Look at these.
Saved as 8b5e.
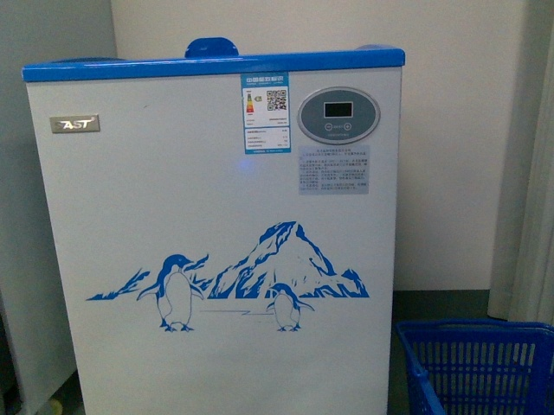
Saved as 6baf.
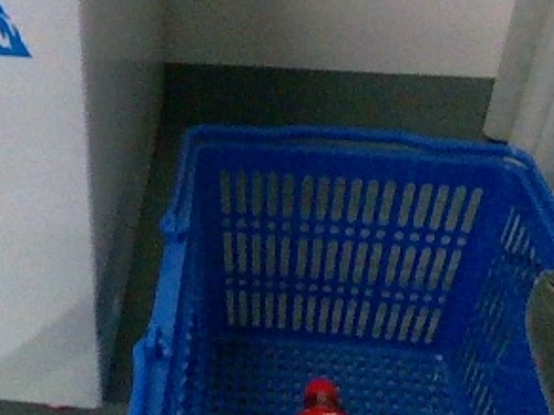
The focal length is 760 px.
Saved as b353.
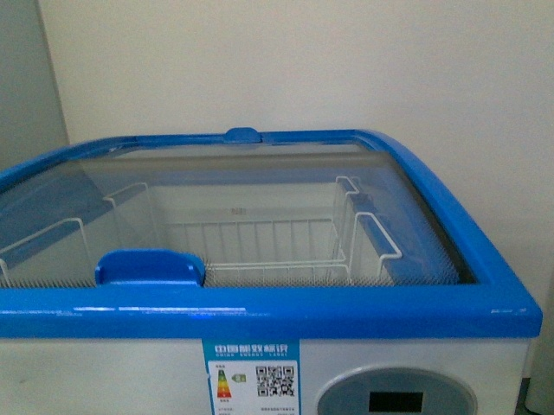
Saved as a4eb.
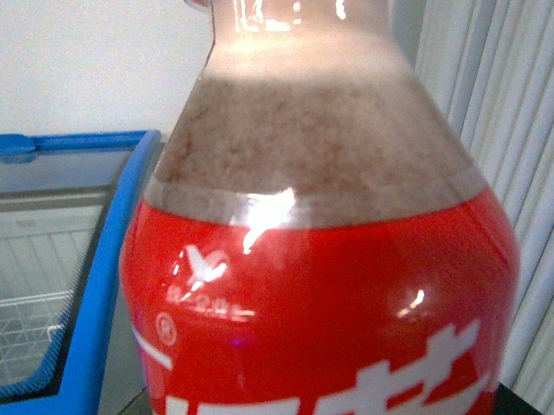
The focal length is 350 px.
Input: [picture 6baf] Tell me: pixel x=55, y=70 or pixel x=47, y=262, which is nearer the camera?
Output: pixel x=55, y=70
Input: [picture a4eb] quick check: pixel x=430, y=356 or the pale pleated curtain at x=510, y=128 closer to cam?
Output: pixel x=430, y=356
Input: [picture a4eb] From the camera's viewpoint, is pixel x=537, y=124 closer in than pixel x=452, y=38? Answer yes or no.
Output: yes
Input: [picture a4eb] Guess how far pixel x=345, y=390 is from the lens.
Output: 3.4 in
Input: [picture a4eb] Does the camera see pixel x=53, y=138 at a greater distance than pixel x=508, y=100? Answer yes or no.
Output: yes
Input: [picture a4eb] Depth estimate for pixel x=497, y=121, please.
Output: 17.4 in
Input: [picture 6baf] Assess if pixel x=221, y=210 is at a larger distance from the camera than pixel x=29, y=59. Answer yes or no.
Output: yes
